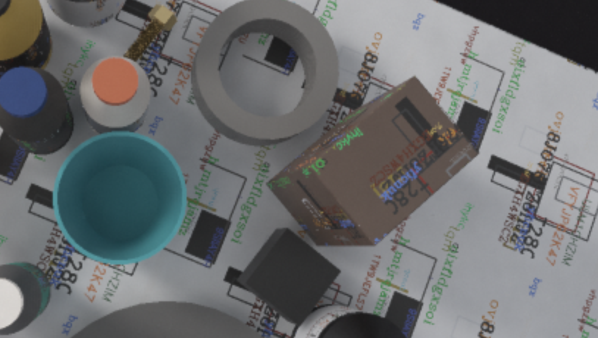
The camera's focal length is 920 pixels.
What's nearer the camera in this picture, the cube at (288, 275) or pixel (445, 162)?
=> Looks like pixel (445, 162).
What's nearer the camera in this picture, pixel (165, 163) or pixel (522, 74)?
=> Looks like pixel (165, 163).
What's nearer the camera in this picture, pixel (500, 60) or pixel (44, 88)?
=> Looks like pixel (44, 88).
What distance separates pixel (301, 278) from the camera?
=> About 26.8 in from the camera.
How much distance lies between the cube at (288, 275) and pixel (445, 162), point to point?
=> My estimate is 6.3 in.
Judge whether pixel (152, 30) lies more than 48 in away from the camera.
=> No.
Distance, pixel (522, 74) to pixel (301, 278)?
=> Approximately 10.4 in.
